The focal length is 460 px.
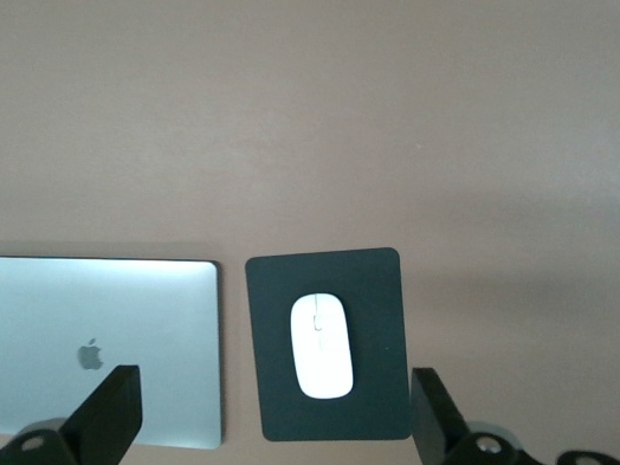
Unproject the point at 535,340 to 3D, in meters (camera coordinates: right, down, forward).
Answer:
(0.231, 0.110, 0.473)

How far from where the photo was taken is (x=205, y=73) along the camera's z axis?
476 mm

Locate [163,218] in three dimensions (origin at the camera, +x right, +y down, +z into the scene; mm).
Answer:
(-160, -16, 499)

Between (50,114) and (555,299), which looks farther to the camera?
(50,114)

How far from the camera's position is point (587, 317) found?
46.6 centimetres

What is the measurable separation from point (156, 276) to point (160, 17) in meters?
0.277

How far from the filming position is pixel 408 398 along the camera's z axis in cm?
49.3

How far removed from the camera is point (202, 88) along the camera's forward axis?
0.478 m

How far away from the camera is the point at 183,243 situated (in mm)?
500

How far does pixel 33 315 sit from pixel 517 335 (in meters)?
0.532

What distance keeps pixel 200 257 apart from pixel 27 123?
0.811ft

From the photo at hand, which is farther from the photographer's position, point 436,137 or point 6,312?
point 6,312

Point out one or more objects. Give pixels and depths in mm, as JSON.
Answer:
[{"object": "closed laptop", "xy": [64, 320], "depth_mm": 517}]

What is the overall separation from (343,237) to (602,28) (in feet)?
1.052

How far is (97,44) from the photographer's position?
48.5 centimetres

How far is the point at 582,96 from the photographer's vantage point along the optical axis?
0.442 meters

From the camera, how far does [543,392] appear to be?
478 mm

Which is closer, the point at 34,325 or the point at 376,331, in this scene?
the point at 376,331
